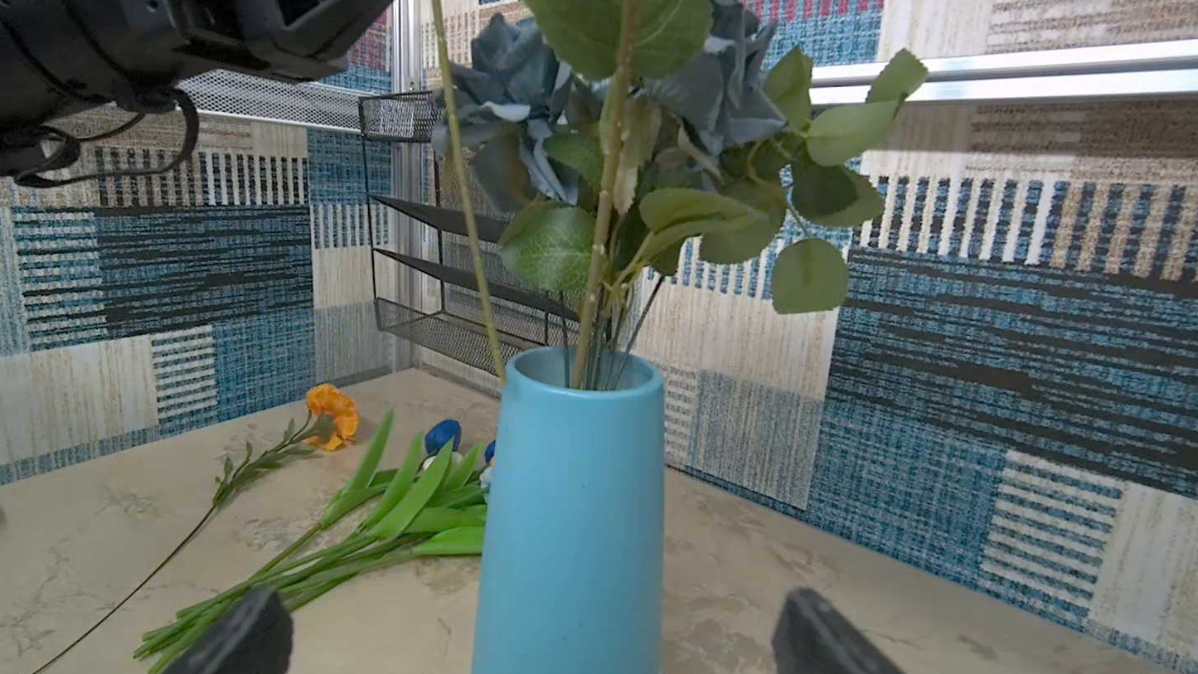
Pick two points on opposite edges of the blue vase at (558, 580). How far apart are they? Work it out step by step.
True size ≈ 8.1 cm
Edge pixels: (480, 578), (661, 584)
Size in the image = sqrt((661 - 480)^2 + (584 - 578)^2) = 181 px
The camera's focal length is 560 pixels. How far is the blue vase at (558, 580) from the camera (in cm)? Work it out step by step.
Distance from the camera = focal length * true size / size in the image = 560 * 8.1 / 181 = 25.1 cm
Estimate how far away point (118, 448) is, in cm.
67.7
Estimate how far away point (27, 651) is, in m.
0.36
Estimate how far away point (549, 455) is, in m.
0.23
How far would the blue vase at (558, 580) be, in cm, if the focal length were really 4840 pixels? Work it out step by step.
Distance from the camera = focal length * true size / size in the image = 4840 * 8.1 / 181 = 216.6 cm
